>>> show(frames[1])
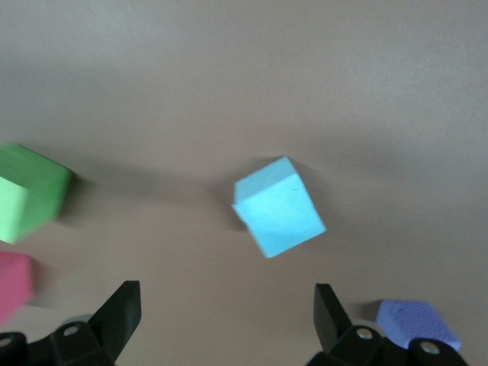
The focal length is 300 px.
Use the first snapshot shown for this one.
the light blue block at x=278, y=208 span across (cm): 6.0
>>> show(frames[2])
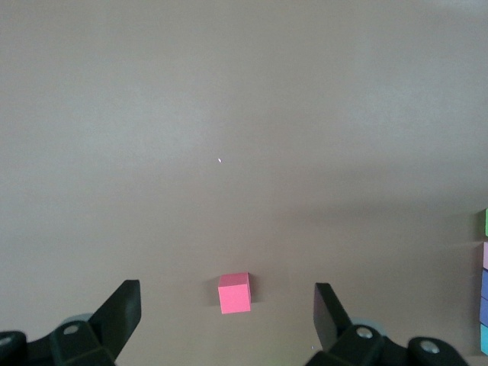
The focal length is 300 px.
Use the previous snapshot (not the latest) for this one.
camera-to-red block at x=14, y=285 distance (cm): 32.1
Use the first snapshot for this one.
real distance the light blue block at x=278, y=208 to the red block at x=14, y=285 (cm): 30.2
